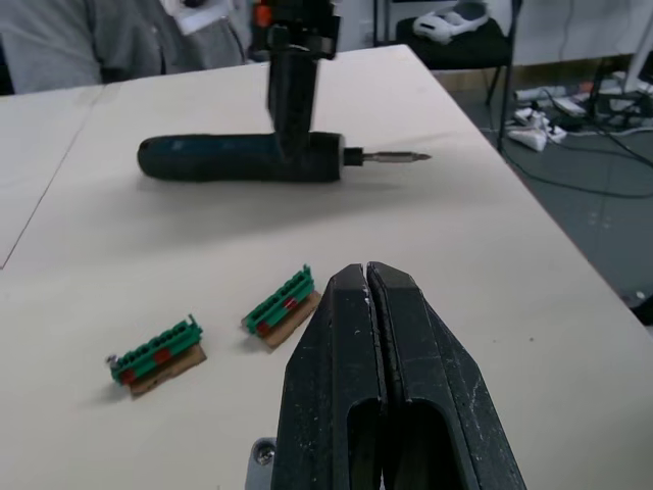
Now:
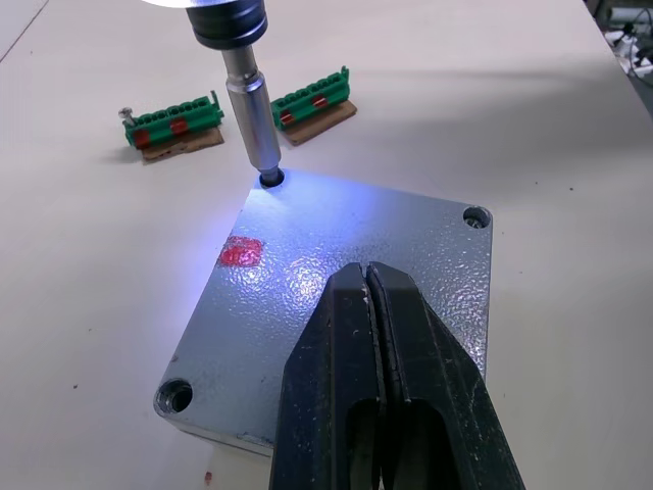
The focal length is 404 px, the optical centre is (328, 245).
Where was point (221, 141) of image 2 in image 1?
[204, 357]
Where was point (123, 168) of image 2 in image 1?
[113, 407]
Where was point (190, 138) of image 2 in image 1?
[174, 361]
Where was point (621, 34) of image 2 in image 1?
[530, 110]
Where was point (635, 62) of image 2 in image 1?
[549, 131]
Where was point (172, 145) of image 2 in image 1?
[158, 374]
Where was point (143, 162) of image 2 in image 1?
[131, 397]
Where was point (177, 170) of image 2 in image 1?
[166, 401]
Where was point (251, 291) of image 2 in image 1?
out of view
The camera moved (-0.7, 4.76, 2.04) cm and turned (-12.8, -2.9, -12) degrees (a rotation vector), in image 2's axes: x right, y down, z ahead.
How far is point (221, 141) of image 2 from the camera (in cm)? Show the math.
Same point in image 1: (204, 357)
Lens distortion: small
With the camera's turn undone = (204, 357) rotated by (12.8, 2.9, 12) degrees = (219, 239)
Shift in y = 239 - 141 = 98 px
Pixels from centre = 239 - 245 = -6 px
Depth = (focal length * move down - pixels from centre * move ahead) / shift = (404 * 4.76 - (-6) * 2.04) / 98 = (1923.04 - (-12.24)) / 98 = 1935.28 / 98 = 19.7 cm
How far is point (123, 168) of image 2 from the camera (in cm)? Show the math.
Same point in image 1: (113, 407)
Lens distortion: small
With the camera's turn undone = (113, 407) rotated by (12.8, 2.9, 12) degrees = (130, 266)
Shift in y = 266 - 168 = 98 px
Pixels from centre = 266 - 245 = 21 px
Depth = (focal length * move down - pixels from centre * move ahead) / shift = (404 * 4.76 - 21 * 2.04) / 98 = (1923.04 - 42.84) / 98 = 1880.2 / 98 = 19.2 cm
